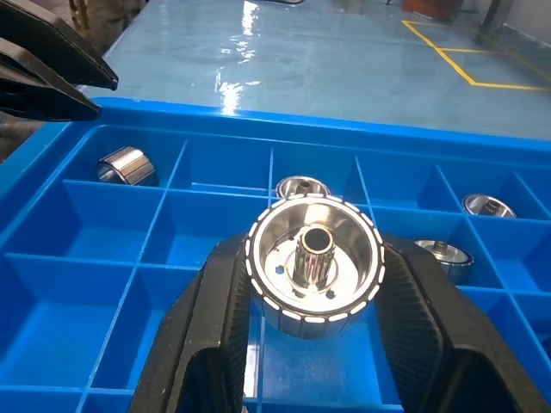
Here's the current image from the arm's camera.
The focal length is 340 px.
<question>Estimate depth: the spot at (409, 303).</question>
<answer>about 7.0 cm</answer>
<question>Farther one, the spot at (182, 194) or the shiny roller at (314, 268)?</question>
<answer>the spot at (182, 194)</answer>
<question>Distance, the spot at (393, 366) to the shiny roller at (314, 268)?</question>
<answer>about 2.8 cm</answer>
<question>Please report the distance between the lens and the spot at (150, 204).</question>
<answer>about 17.9 cm</answer>
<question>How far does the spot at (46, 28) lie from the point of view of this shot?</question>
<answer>about 13.6 cm</answer>
